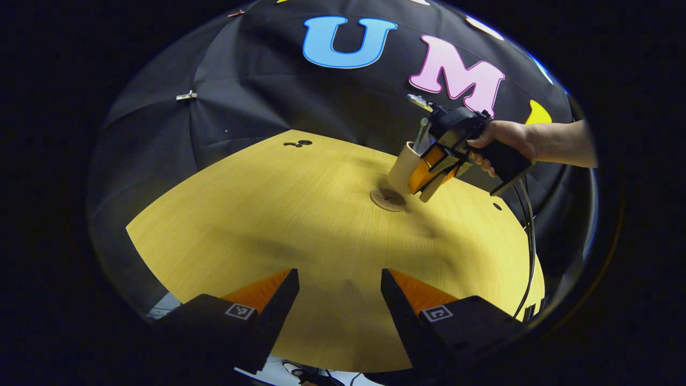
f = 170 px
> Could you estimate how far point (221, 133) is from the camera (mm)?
I'd say 526 millimeters.
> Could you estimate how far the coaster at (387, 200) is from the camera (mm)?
I'd say 375 millimeters.
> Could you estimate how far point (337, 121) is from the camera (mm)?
I'd say 606 millimeters.
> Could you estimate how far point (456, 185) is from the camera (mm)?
I'd say 583 millimeters.
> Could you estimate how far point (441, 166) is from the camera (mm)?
I'd say 250 millimeters.
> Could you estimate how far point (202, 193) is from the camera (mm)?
I'd say 261 millimeters.
